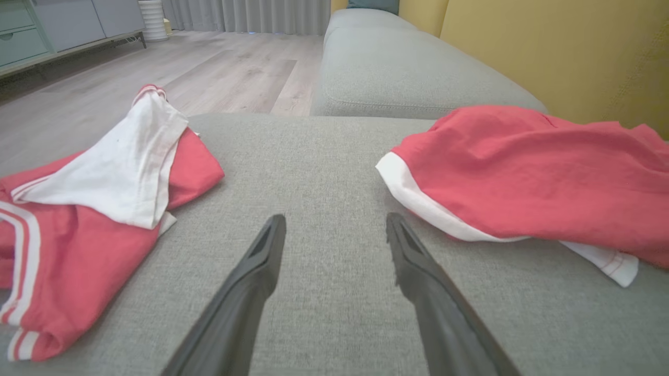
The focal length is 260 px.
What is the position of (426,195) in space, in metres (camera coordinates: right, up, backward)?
(0.073, 0.003, -0.202)

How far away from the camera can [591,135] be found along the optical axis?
19.8 cm

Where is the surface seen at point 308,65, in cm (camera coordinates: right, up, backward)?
(-20.5, 107.2, -201.7)

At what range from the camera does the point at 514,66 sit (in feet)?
2.475

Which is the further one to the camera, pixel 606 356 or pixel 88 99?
pixel 88 99

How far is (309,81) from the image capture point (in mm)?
1707

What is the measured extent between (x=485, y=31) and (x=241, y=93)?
4.046ft

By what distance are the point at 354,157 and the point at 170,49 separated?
2860 mm

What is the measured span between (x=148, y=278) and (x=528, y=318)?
0.803ft

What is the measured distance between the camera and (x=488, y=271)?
175mm

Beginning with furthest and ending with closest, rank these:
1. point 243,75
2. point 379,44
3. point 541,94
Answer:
point 243,75
point 379,44
point 541,94

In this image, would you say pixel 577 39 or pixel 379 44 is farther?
pixel 379 44

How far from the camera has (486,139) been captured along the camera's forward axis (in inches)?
8.41

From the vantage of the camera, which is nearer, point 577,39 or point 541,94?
point 577,39

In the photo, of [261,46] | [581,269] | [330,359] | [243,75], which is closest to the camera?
[330,359]

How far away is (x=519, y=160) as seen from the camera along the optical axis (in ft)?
0.669

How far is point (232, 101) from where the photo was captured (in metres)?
1.384

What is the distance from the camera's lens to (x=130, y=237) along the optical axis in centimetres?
17.6

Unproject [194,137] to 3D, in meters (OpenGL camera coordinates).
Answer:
(-0.141, 0.063, -0.255)

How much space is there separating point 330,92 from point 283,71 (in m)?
1.488

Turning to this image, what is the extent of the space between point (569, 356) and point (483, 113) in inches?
7.33

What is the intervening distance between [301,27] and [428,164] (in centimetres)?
362.1

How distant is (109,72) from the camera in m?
1.713
